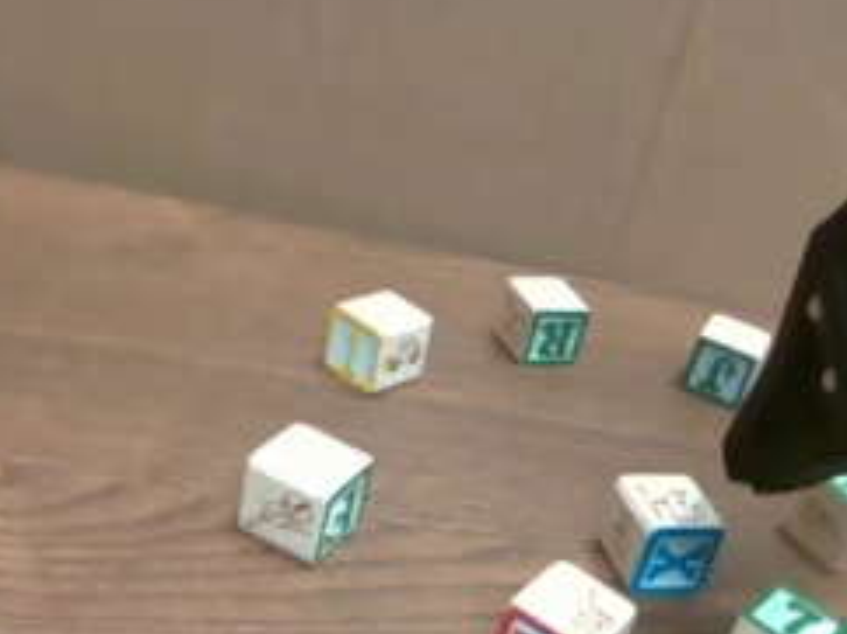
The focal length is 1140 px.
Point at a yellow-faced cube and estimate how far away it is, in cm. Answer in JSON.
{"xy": [379, 324], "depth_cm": 46.1}
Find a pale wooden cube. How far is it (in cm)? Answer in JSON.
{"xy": [302, 509], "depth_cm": 36.2}
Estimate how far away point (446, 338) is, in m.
0.53
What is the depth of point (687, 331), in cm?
60.2
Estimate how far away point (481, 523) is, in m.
0.41
